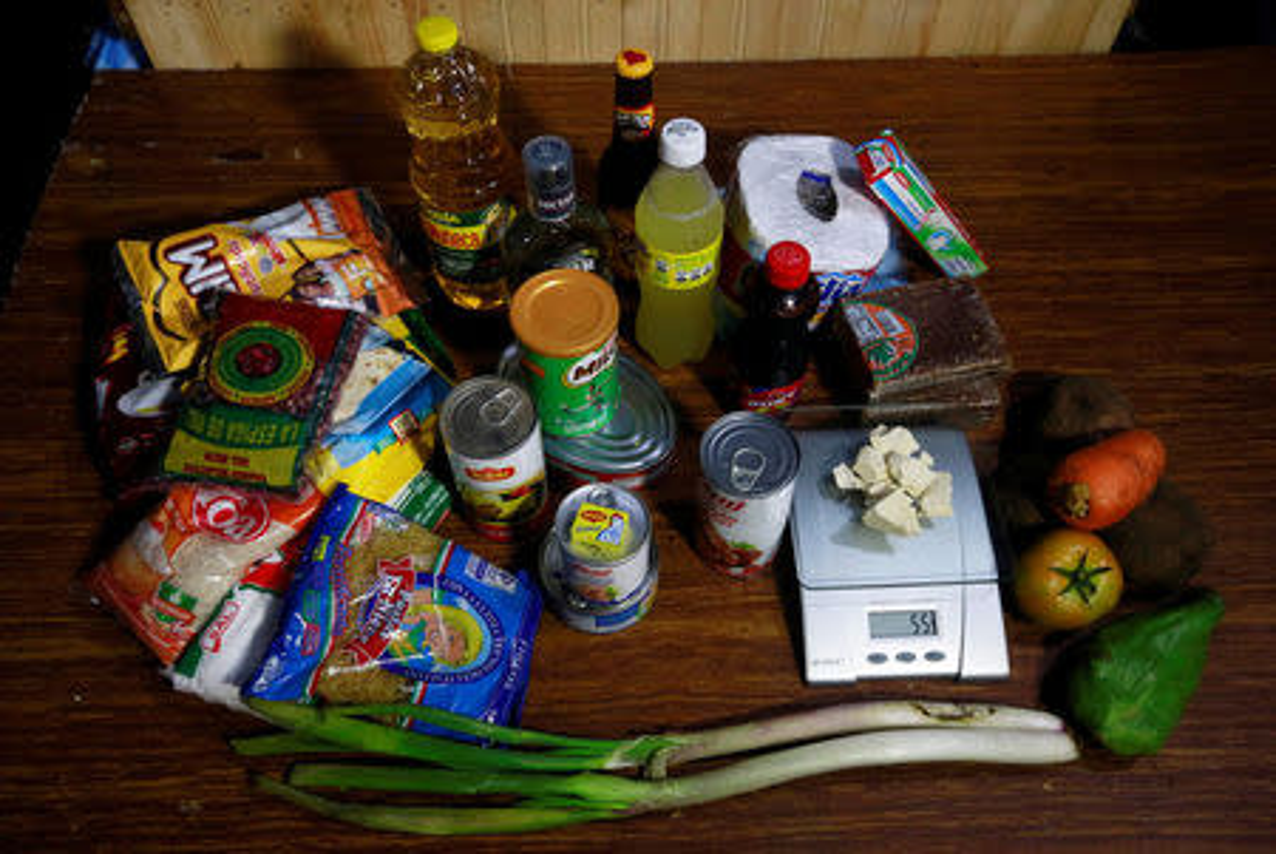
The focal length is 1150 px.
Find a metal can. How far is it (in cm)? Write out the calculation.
Pixel: (619, 438)
Edge pixels: (500, 373), (676, 444)
Size in the image = √((676 - 500)² + (444 - 373)²) = 190 px
True size ≈ 13.8 cm
Depth = focal length × true size / size in the image = 1150 × 13.8 / 190 = 83.5 cm
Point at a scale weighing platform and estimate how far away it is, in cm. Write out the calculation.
Pixel: (894, 574)
Edge pixels: (815, 432), (951, 676)
Size in the image = √((951 - 815)² + (676 - 432)²) = 279 px
True size ≈ 18.9 cm
Depth = focal length × true size / size in the image = 1150 × 18.9 / 279 = 77.9 cm
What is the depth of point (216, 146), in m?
1.017
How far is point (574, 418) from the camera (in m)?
0.796
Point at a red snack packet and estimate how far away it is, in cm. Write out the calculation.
Pixel: (194, 557)
Edge pixels: (114, 611), (307, 486)
Size in the image = √((307 - 114)² + (611 - 486)²) = 230 px
True size ≈ 15.0 cm
Depth = focal length × true size / size in the image = 1150 × 15.0 / 230 = 75.0 cm
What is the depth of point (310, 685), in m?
0.729
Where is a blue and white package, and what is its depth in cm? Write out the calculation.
Pixel: (401, 619)
Edge pixels: (287, 600), (531, 645)
Size in the image = √((531 - 287)² + (645 - 600)²) = 248 px
True size ≈ 16.2 cm
Depth = focal length × true size / size in the image = 1150 × 16.2 / 248 = 75.1 cm
